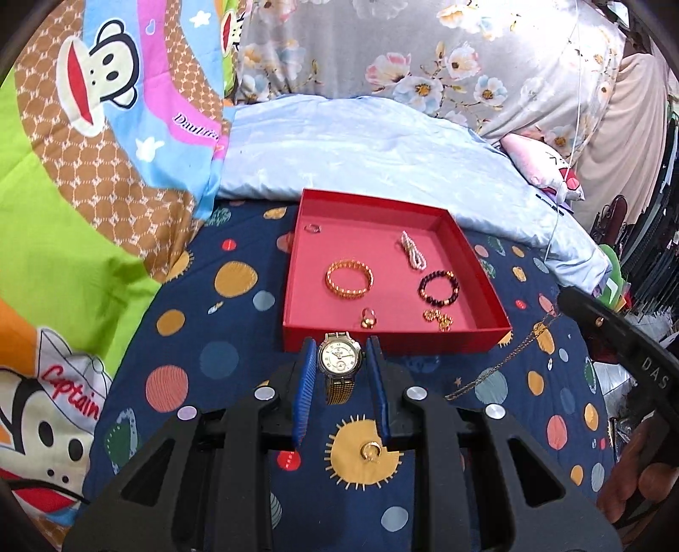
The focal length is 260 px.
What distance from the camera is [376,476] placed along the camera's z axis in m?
0.173

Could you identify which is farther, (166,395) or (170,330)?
(170,330)

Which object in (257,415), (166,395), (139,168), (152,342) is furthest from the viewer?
(139,168)

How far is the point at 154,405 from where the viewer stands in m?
0.175

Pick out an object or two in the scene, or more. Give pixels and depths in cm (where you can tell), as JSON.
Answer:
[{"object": "red tray", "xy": [395, 342], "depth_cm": 23.5}, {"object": "gold-strapped watch", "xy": [340, 366], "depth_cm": 12.2}, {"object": "dark bead bracelet", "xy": [438, 288]}, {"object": "gold bracelet", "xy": [349, 279]}, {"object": "cartoon monkey blanket", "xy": [85, 170]}, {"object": "chain", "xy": [496, 367]}]

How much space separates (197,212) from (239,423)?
398 mm

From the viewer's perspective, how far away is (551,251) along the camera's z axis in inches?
19.49

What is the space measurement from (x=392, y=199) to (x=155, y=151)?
41.0 cm

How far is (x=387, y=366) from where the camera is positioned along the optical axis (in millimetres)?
96

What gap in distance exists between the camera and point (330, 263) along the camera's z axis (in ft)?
1.125

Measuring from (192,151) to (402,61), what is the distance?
3.125 ft

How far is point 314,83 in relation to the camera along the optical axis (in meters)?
0.904

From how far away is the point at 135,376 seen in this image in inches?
7.43

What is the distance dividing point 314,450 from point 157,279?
0.277 meters

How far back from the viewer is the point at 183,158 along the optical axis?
349 mm

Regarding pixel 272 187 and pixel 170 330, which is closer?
pixel 170 330

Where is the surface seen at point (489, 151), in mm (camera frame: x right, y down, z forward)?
(691, -575, 963)

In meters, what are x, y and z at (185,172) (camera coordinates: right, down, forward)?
(-0.241, -0.162, 0.334)
